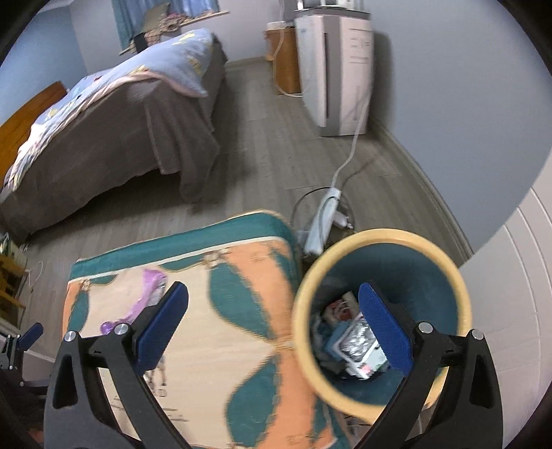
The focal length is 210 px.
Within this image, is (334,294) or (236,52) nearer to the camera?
(334,294)

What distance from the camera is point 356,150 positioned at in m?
0.821

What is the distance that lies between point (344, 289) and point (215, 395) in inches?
11.80

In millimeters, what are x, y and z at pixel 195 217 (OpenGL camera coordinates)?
(-267, 29, -699)

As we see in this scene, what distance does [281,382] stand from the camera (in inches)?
8.06

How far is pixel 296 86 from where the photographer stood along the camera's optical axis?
4.062 feet

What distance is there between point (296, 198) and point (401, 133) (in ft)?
1.692

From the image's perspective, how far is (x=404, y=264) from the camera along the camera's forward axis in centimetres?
29.6

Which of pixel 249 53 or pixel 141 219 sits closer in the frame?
pixel 141 219

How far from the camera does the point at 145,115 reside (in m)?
0.493

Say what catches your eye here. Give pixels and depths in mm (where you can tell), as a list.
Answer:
- bin [304, 300]: 241 mm
- wrapper [147, 296]: 276 mm
- white wall [510, 276]

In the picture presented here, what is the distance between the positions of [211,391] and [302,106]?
133.4 cm

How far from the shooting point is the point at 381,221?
60.2cm

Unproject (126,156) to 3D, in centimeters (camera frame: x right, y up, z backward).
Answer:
(-51.9, 24.7, -58.9)

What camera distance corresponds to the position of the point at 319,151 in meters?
0.837

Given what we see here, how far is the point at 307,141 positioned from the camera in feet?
2.920

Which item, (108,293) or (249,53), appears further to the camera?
(249,53)

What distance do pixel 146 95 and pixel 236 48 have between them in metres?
2.609
